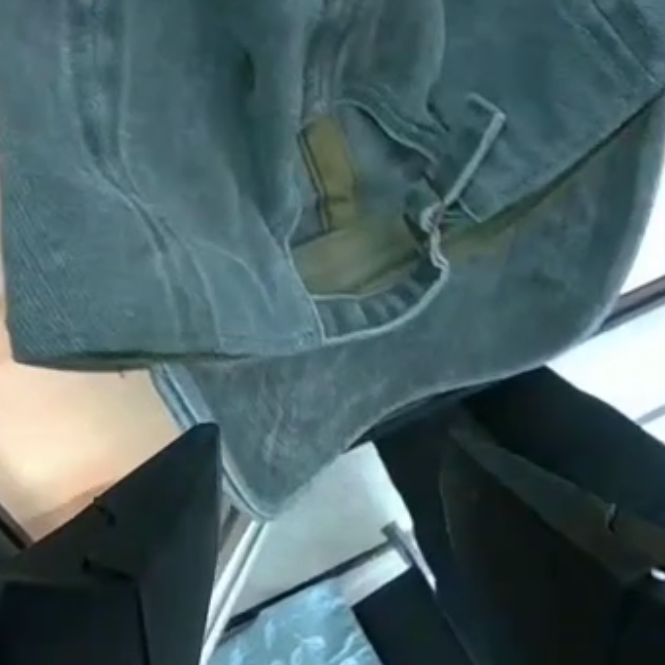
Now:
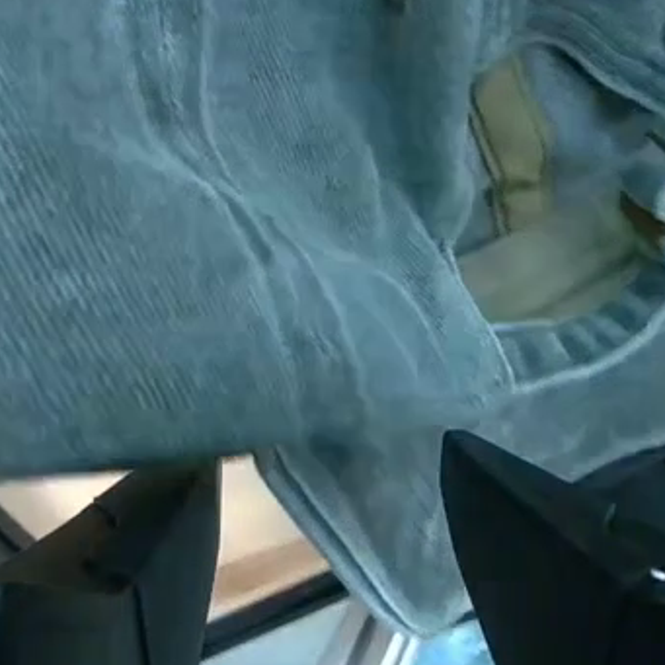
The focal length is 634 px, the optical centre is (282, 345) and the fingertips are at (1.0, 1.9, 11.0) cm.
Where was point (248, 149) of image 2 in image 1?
[149, 171]
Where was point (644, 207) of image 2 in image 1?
[414, 221]
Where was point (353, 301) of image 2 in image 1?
[215, 274]
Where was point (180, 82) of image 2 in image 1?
[107, 127]
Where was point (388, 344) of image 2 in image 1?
[236, 302]
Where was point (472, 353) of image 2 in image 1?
[294, 312]
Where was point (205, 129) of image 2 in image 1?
[123, 158]
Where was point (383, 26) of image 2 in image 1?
[240, 93]
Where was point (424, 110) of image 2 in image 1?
[266, 151]
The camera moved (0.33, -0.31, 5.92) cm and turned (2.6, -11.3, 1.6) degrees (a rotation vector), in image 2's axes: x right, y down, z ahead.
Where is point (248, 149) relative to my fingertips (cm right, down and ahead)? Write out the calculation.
Same point in image 1: (149, 171)
Lens distortion: small
Without the rotation = (149, 171) rotated by (-2.6, 11.3, -1.6) degrees = (272, 207)
Shift in y = 207 - 149 = 58 px
Pixels from centre = 207 - 345 = -138 px
Depth = (focal length * move down - pixels from centre * move ahead) / shift = (634 * (-0.31) - (-138) * 5.92) / 58 = (-196.54 - (-816.96)) / 58 = 620.42 / 58 = 10.7 cm
Right of the camera = (x - centre x) * depth / focal length = (248 - 282) * 10.7 / 634 = -0.6 cm
Down from the camera = (y - centre y) * depth / focal length = (149 - 345) * 10.7 / 634 = -3.3 cm
Offset = (right, down, depth) - fingertips = (-0.6, -3.3, 10.7) - (1.0, 1.9, 11.0) = (-1.6, -5.2, -0.3) cm
Would closing now pinch that exact spot? no
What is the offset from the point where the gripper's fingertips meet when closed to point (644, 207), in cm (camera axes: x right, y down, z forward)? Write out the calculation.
Same point in image 1: (414, 221)
Lens distortion: small
Without the rotation = (414, 221) rotated by (-2.6, 11.3, -1.6) degrees = (547, 238)
Shift in x = 547 - 644 = -97 px
Pixels from centre = 547 - 282 = 265 px
Depth = (focal length * move right - pixels from centre * move ahead) / shift = (634 * 0.33 - 265 * 5.92) / (-97) = (209.22 - 1568.8) / (-97) = -1359.58 / (-97) = 14.0 cm
Right of the camera = (x - centre x) * depth / focal length = (644 - 282) * 14.0 / 634 = 8.0 cm
Down from the camera = (y - centre y) * depth / focal length = (207 - 345) * 14.0 / 634 = -3.0 cm
Offset = (right, down, depth) - fingertips = (8.0, -3.0, 14.0) - (1.0, 1.9, 11.0) = (7.0, -4.9, 3.0) cm
Would closing now pinch that exact spot? no
